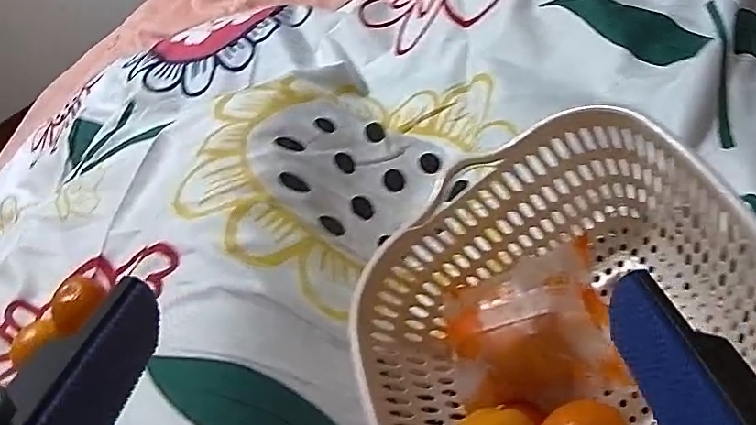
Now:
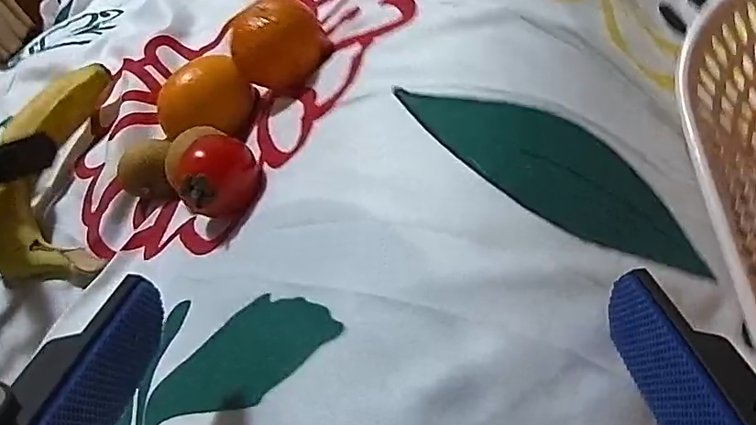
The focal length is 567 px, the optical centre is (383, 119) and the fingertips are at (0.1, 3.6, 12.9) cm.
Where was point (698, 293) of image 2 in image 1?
out of view
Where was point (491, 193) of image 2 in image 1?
[179, 419]
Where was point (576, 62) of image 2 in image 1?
[263, 319]
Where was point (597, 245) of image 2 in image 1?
out of view
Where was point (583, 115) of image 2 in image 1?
[257, 361]
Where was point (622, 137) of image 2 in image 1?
[291, 371]
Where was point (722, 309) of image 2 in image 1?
out of view
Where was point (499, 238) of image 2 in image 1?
out of view
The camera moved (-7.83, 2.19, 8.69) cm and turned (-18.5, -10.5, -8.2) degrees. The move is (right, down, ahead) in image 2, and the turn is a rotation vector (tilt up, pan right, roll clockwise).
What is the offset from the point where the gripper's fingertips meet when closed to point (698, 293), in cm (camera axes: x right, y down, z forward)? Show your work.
In image 1: out of view, so can't triangulate
Depth ≈ 13.3 cm
Right of the camera ≈ 8.7 cm
Down from the camera ≈ 4.8 cm
From the fingertips = (right, down, depth) − fingertips = (8.7, 4.8, 13.3) − (0.1, 3.6, 12.9) = (8.6, 1.2, 0.4) cm
Between the fingers? no
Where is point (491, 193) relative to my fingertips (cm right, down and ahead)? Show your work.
In image 1: (179, 419)
Lens distortion: too large to triangulate
Depth ≈ 13.7 cm
Right of the camera = (x − centre x) × depth ÷ focal length = (491 − 383) × 13.7 ÷ 567 = 2.6 cm
Down from the camera = (y − centre y) × depth ÷ focal length = (193 − 119) × 13.7 ÷ 567 = 1.8 cm
From the fingertips = (right, down, depth) − fingertips = (2.6, 1.8, 13.7) − (0.1, 3.6, 12.9) = (2.5, -1.8, 0.8) cm
Between the fingers? maybe
